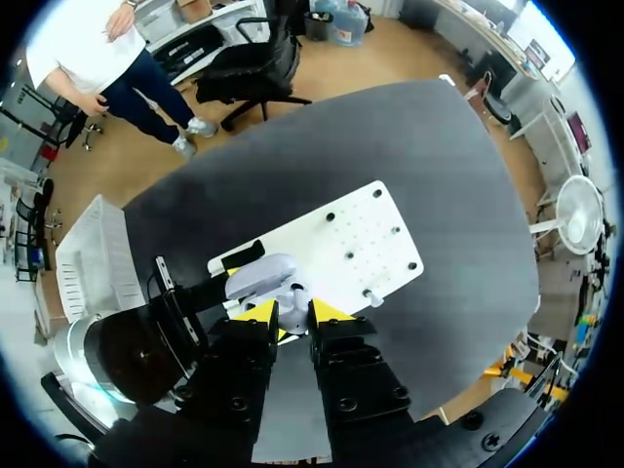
**Give me the range from the camera to the spot at pixel (329, 212).**
11.6 inches.

**farther from camera: the spot at pixel (454, 130) or the spot at pixel (206, 144)?**
The spot at pixel (206, 144).

**Would you say the spot at pixel (343, 93) is behind the spot at pixel (393, 301), depth-wise, from the camera's view?**
Yes.

**Tell me the distance from the viewpoint to the spot at pixel (293, 137).**
12.7 inches.

**Between the spot at pixel (329, 212) and the spot at pixel (454, 130), what's the distance?**
13.4 inches.

